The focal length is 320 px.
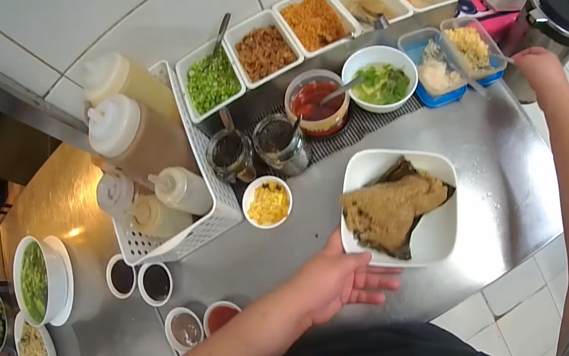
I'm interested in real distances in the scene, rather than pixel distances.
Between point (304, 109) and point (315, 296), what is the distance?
27.0 cm

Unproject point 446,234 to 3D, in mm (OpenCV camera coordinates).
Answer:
(202, 69, 354)

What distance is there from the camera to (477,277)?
14.36 inches

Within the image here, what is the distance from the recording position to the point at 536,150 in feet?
1.219

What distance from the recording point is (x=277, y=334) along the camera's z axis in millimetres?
307

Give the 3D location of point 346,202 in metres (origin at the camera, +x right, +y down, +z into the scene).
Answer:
(0.076, 0.031, 0.386)

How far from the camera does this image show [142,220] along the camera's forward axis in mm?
350

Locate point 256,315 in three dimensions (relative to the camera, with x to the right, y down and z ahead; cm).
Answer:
(-3.4, 14.5, 31.7)

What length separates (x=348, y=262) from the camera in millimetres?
339

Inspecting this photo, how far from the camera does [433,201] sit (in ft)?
1.154

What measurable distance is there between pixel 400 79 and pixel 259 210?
0.288 meters

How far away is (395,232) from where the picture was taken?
36.1 cm

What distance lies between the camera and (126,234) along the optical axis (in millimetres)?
398

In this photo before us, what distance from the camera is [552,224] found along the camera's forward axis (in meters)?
0.338
